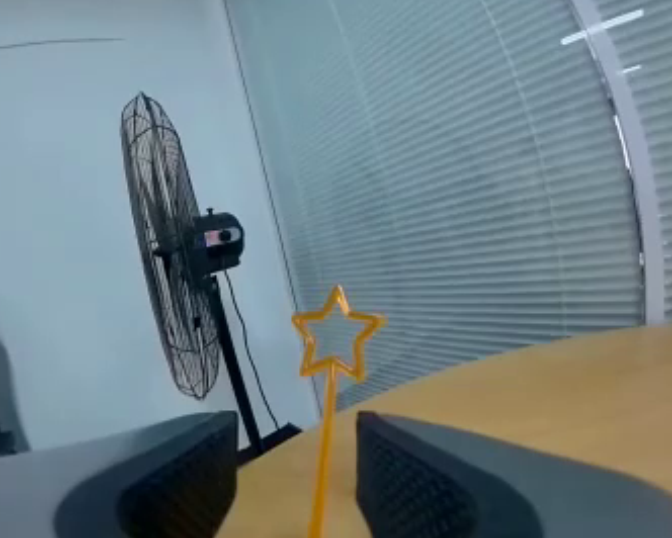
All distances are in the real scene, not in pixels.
What's the spatial distance between the spot at pixel (500, 215) and the spot at pixel (79, 77)? Tell me briefly.
About 166.8 cm.
What's the spatial distance between the spot at pixel (367, 261) and the spot at pixel (515, 102)? Tell me briefly.
About 57.2 cm.
What's the spatial distance between the spot at pixel (152, 11) and the spot at pixel (237, 79)? Tell me briefly.
About 73.7 cm.
Looking at this photo, what's the depth of the spot at pixel (500, 215)? Tell me briefly.
It's about 62.4 cm away.
what is distance of the spot at pixel (217, 37) to the camera
Tell me briefly.
Roughly 120.3 cm from the viewpoint.
